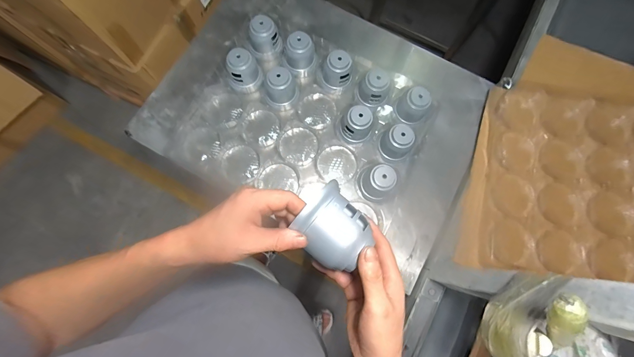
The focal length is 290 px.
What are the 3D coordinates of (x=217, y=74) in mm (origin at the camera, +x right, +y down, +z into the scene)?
(-263, -273, 775)

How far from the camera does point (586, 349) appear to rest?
0.316m

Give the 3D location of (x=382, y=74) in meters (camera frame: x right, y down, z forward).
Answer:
(0.158, -0.249, 0.704)

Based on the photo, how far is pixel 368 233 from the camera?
0.318 m

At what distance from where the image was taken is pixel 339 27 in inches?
33.34

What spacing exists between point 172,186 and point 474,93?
140.2cm

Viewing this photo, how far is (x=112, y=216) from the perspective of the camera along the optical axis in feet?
4.790

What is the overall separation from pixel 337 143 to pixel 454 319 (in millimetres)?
479

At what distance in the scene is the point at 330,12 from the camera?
33.91 inches

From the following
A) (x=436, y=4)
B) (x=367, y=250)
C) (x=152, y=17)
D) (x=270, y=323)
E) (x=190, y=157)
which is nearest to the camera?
(x=367, y=250)

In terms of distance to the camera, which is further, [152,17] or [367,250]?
[152,17]

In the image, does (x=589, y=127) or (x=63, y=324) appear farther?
(x=589, y=127)

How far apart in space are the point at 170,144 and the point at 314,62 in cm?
42.8

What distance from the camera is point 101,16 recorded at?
2.705 ft

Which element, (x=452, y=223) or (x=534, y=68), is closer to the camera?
(x=452, y=223)

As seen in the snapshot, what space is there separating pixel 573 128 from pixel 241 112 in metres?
0.827

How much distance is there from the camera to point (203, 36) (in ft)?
2.665

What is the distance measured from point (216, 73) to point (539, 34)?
0.906 meters

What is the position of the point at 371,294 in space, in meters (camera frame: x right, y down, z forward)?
(0.053, 0.114, 0.289)

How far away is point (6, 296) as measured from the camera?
307 mm

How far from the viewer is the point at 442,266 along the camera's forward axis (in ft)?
2.015

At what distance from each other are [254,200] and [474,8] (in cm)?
190.3

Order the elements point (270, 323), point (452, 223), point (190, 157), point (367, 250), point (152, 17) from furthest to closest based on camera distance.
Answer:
point (152, 17)
point (190, 157)
point (452, 223)
point (270, 323)
point (367, 250)
